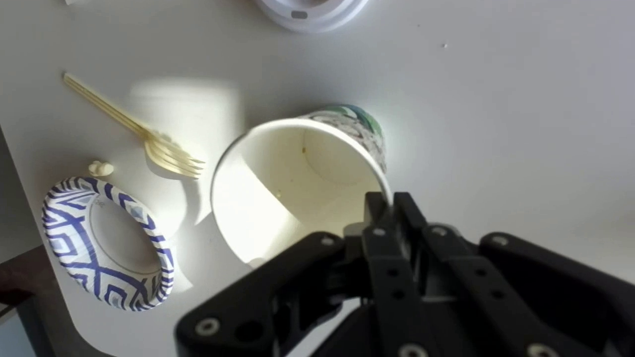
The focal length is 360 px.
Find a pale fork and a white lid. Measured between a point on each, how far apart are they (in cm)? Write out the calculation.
Pale fork: pixel (139, 130), depth ≈ 32.3 cm
White lid: pixel (318, 21), depth ≈ 23.5 cm
Offset across the image ≈ 17.0 cm
Depth offset = 32.3 − 23.5 = 8.8 cm
Straight-line distance = √(offset across the image² + depth offset²) = √(17.0² + 8.8²) = 19.1 cm
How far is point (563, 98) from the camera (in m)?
0.219
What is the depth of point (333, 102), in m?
0.262
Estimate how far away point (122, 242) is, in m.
0.395
